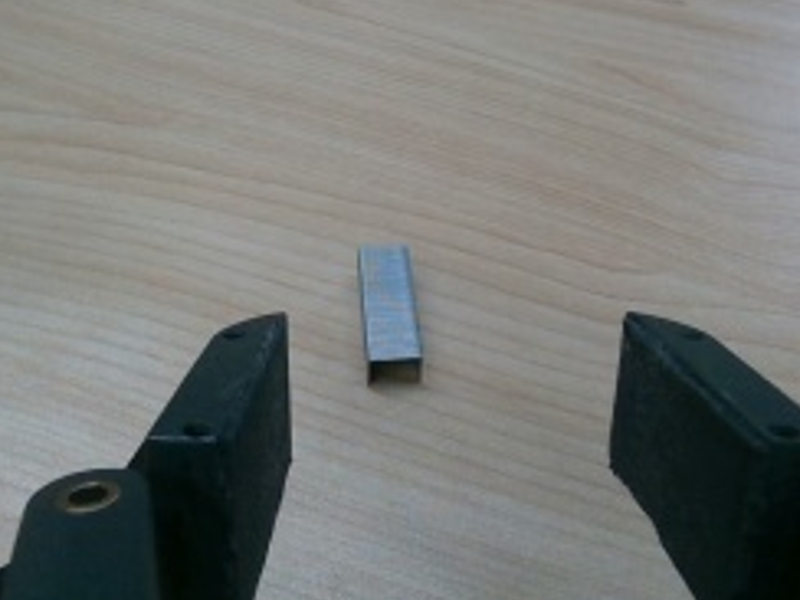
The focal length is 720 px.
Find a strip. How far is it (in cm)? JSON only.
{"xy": [388, 309], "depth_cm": 16.9}
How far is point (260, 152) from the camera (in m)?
0.219
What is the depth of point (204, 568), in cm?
7.3
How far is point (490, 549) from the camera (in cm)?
14.4
